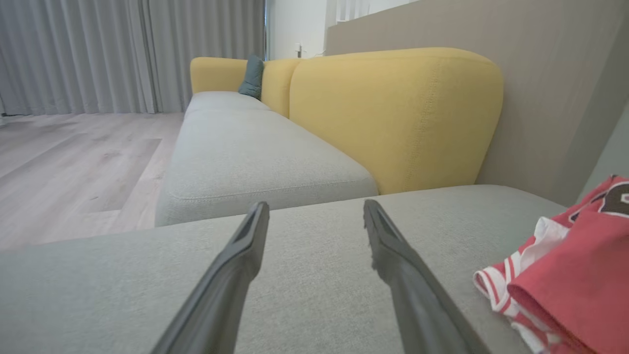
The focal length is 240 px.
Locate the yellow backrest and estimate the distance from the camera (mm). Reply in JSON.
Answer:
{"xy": [393, 117], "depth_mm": 668}

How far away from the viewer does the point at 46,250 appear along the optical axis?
0.942ft

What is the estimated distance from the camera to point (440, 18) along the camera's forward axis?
84.6 centimetres

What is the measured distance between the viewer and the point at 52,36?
2458 mm

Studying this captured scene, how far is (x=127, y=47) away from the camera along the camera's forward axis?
2.742 m

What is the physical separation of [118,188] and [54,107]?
2.753 metres

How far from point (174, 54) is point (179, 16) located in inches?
17.49

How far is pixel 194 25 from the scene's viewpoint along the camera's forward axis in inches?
116.21

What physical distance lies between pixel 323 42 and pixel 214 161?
155.8 cm

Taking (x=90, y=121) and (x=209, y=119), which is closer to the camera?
(x=209, y=119)

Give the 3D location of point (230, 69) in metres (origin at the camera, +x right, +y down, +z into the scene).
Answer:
(-0.849, -1.209, 2.419)

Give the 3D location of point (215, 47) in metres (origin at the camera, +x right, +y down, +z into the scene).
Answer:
(-1.304, -1.865, 3.135)

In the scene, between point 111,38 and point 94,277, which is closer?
point 94,277

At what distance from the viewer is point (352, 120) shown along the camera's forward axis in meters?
0.857

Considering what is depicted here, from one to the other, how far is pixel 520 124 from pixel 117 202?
1571 millimetres

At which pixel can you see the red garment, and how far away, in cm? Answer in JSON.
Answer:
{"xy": [580, 260], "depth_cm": 18.5}

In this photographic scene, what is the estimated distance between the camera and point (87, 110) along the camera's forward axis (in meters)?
2.838

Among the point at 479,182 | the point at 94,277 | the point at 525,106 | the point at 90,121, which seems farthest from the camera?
the point at 90,121

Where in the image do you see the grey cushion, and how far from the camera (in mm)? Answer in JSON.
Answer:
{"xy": [315, 295], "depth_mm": 241}

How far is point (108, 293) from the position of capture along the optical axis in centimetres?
23.0
